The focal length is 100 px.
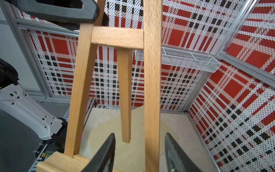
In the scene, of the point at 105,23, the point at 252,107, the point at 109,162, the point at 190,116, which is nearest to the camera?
the point at 109,162

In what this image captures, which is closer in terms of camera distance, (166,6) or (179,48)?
(166,6)

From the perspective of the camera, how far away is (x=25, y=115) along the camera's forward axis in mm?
294

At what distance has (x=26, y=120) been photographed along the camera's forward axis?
30.0cm

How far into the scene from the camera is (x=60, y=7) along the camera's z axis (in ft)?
0.332

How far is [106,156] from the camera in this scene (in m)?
0.071

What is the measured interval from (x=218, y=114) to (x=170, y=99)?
0.991ft

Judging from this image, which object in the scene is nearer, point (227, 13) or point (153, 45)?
point (153, 45)

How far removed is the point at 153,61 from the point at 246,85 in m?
0.596

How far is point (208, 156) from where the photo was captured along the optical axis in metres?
0.553

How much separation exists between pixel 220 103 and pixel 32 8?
30.03 inches

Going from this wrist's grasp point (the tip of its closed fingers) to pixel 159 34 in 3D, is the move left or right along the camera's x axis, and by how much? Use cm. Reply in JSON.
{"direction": "right", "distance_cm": 1.8}

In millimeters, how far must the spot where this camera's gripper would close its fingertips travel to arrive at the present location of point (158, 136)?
20

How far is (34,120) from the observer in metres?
0.310

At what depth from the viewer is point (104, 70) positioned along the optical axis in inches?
23.26

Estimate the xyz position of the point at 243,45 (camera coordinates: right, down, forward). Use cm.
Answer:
(50.6, -17.8, 46.2)

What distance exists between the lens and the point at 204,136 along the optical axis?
652 millimetres

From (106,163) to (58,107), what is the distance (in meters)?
0.725

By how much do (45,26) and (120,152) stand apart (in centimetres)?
65.3

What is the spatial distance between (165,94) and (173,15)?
471 mm

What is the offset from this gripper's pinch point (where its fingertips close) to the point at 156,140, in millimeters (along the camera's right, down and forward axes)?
(18, 3, 4)

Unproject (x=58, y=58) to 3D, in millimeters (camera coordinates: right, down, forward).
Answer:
(-443, -135, 532)

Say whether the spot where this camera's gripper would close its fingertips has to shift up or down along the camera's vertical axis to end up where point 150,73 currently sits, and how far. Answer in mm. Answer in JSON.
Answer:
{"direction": "up", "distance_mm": 60}

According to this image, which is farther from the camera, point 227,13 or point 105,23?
point 227,13

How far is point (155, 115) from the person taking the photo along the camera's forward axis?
95 mm

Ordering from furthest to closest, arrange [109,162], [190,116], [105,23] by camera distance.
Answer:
[190,116]
[105,23]
[109,162]

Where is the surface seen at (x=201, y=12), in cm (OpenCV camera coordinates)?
(29.9, -32.1, 45.7)
